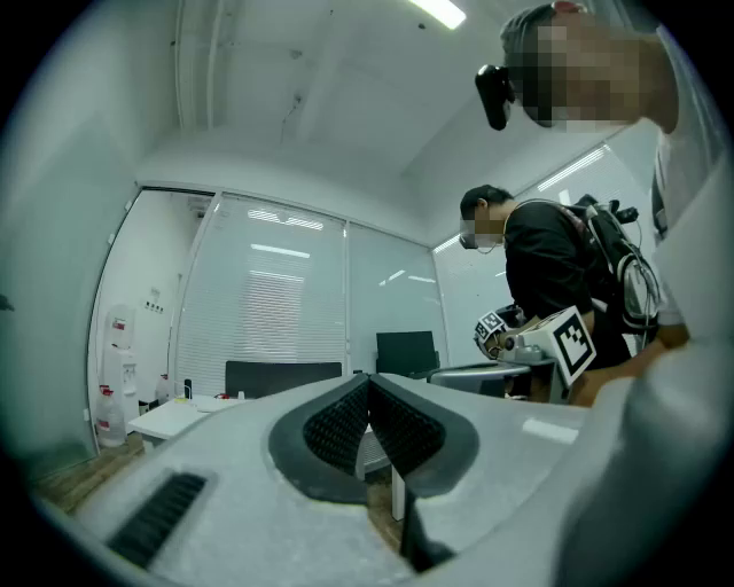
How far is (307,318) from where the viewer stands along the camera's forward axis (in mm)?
1276

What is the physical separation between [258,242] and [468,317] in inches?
84.98

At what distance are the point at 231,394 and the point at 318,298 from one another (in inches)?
36.59

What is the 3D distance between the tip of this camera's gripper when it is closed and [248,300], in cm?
130.6

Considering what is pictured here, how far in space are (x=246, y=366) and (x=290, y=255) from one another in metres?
0.901

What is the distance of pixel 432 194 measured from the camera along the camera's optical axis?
229.0 cm

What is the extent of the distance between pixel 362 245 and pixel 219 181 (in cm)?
154.5

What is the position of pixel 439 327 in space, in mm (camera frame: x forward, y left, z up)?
(1948, -871, -443)

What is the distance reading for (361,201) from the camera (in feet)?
6.344

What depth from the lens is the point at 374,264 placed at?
1745mm

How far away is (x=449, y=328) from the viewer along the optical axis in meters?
1.938

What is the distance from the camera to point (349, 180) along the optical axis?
1942mm

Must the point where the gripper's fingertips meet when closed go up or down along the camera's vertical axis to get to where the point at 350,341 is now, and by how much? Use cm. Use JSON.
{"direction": "down", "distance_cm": 36.3}

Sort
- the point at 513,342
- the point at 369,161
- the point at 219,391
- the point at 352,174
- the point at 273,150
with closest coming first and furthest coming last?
the point at 513,342 → the point at 219,391 → the point at 273,150 → the point at 352,174 → the point at 369,161

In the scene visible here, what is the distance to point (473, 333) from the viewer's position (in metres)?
1.648

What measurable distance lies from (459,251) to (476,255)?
24.1 cm

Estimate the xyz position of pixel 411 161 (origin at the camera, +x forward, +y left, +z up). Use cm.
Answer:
(241.5, -73.1, 212.7)

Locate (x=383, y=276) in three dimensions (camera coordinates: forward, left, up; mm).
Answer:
(1757, -174, 137)

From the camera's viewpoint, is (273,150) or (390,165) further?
(390,165)

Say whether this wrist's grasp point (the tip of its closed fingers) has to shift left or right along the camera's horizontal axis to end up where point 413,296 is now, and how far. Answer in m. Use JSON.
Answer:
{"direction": "right", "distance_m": 0.510}

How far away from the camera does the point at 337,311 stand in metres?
1.409

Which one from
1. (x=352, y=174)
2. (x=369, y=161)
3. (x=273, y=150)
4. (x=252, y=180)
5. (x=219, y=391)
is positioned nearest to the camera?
(x=219, y=391)

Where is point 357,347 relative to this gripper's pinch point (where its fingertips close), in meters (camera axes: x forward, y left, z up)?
(1.278, 0.085, -0.425)

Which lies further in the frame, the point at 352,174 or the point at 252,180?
the point at 352,174

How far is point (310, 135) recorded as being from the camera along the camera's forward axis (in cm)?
180.3

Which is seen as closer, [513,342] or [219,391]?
[513,342]

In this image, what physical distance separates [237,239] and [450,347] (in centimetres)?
239.4
